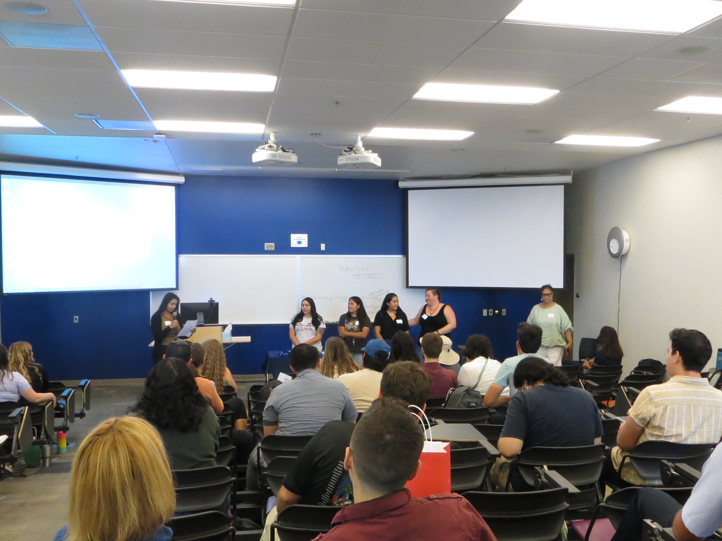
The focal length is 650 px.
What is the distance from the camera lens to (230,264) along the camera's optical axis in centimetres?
1094

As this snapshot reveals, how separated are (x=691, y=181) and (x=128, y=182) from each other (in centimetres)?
792

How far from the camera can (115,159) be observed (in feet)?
31.7

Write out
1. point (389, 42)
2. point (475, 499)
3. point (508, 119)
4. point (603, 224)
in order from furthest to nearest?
point (603, 224) → point (508, 119) → point (389, 42) → point (475, 499)

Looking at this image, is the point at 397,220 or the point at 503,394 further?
the point at 397,220

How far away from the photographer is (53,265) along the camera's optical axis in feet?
31.0

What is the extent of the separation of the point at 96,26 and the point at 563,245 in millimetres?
8058

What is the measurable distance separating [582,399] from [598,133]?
477cm

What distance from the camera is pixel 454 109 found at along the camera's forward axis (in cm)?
617

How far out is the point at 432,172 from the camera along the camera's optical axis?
10.6 m

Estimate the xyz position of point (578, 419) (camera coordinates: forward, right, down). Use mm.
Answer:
(3365, 1152, 790)

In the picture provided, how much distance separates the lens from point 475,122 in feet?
22.2

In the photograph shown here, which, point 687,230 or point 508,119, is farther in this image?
point 687,230

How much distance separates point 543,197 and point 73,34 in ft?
25.2

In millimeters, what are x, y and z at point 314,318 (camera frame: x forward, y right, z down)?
(9445, -663, 697)

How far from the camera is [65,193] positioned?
9551 mm

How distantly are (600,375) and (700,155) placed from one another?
3258 millimetres

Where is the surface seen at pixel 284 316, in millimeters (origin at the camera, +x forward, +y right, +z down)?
(10998, -1276, 776)

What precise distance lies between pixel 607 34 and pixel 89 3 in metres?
2.99

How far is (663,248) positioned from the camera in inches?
330

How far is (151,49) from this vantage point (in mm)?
4475

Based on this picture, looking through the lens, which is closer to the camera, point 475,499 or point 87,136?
point 475,499

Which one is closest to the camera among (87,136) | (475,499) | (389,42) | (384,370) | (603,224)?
(475,499)
